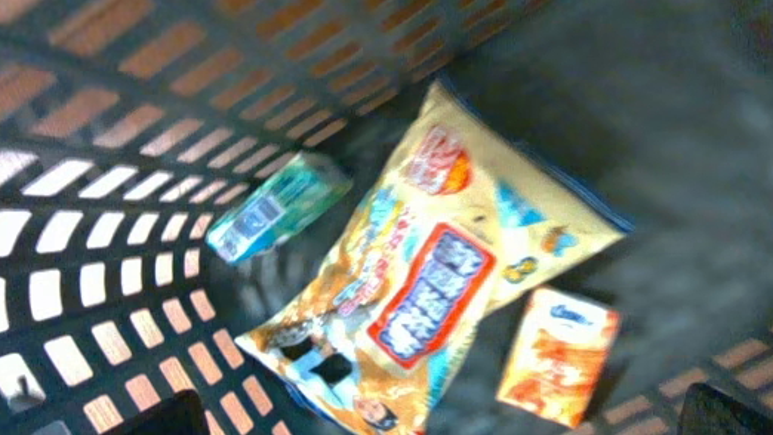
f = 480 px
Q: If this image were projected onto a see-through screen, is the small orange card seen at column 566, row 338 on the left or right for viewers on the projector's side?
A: right
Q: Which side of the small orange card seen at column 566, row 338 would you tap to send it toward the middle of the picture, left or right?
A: right
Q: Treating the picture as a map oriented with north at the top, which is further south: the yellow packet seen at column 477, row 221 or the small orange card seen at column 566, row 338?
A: the small orange card
